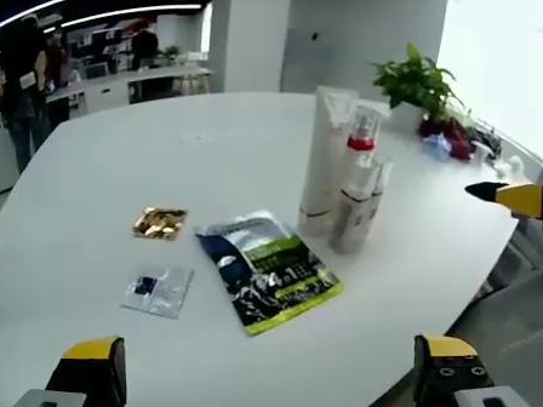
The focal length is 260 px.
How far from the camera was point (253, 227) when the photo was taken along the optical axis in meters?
0.333

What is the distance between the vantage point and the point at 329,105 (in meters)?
0.242

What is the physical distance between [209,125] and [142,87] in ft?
8.389

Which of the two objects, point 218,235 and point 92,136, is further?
point 92,136

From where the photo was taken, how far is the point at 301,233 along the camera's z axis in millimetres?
335

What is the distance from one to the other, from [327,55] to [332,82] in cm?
37.1

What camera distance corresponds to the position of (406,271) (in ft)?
0.970

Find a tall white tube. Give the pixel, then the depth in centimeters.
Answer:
[324,158], 27.4 centimeters

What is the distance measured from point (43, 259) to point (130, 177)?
222 mm

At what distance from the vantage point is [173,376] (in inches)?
6.53

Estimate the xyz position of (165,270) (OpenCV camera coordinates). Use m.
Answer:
(-0.117, 0.073, 0.260)

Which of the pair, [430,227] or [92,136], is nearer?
[430,227]

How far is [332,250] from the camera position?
1.034 ft

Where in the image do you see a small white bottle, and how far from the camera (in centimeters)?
(354, 205), 26.9 centimeters

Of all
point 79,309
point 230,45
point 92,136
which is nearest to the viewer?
point 79,309

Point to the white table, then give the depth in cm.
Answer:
(212, 150), 53.1 cm

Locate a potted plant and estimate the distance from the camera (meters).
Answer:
(418,84), 0.784 meters

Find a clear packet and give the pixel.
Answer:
(155, 292)

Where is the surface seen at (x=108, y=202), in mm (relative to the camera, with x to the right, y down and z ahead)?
(-258, -7, 350)

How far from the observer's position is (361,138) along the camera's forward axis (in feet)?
0.949

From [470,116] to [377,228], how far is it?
1577mm

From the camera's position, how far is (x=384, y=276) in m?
0.286

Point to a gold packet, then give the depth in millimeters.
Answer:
(160, 219), 329 millimeters
